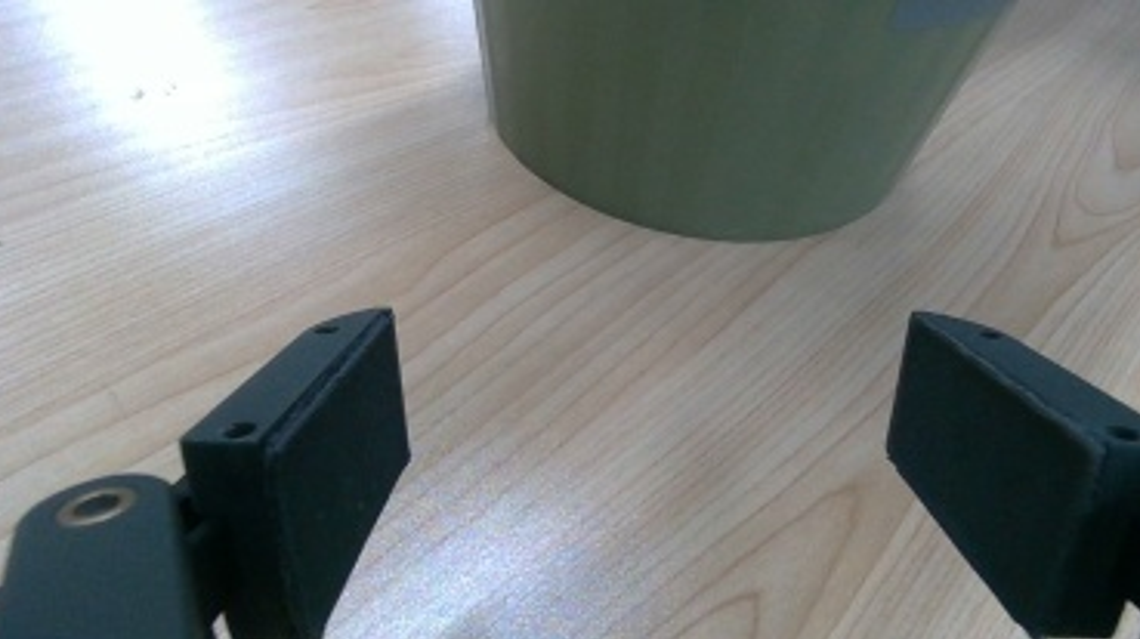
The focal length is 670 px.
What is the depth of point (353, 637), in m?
0.13
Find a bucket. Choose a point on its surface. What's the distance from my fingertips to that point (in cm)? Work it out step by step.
Where the fingertips would meet: pixel (641, 341), depth ≈ 10.8 cm
Bucket: pixel (730, 106), depth ≈ 17.7 cm
Ahead = object depth - fingertip depth = 17.7 - 10.8 = 6.9 cm
Right of the fingertips ≈ 2.7 cm
Down from the fingertips ≈ -6.5 cm
Distance = √(ahead² + right² + down²) = √(6.9² + 2.7² + (-6.5)²) = 9.9 cm
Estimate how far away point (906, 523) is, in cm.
16.0
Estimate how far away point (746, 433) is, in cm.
17.2
